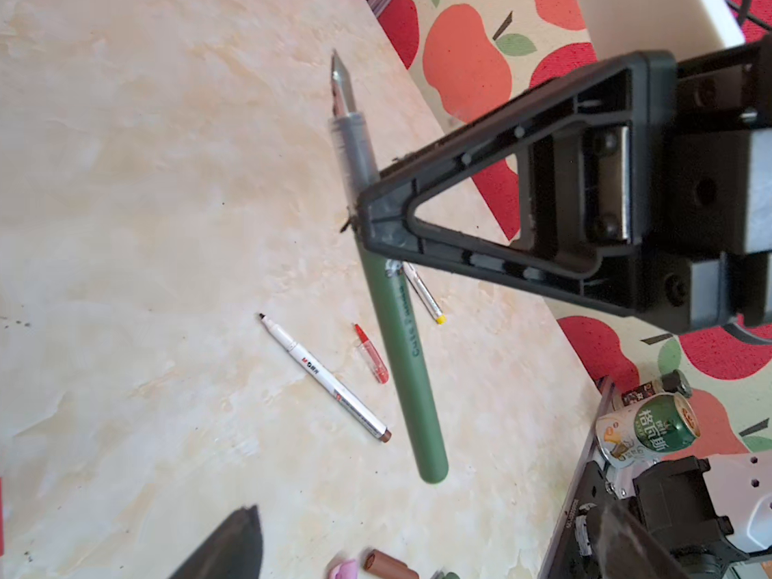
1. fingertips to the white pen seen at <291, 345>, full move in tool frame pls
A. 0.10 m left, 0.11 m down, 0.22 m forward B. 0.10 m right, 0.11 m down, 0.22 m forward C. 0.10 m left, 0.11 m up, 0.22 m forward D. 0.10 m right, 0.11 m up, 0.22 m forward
A.
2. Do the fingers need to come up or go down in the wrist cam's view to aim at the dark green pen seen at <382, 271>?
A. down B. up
B.
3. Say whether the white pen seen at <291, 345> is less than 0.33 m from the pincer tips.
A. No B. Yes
B.
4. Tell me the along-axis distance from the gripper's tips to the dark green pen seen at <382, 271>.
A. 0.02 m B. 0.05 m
B.
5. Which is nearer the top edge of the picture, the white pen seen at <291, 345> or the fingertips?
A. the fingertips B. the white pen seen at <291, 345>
B.
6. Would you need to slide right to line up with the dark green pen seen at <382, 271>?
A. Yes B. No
B.
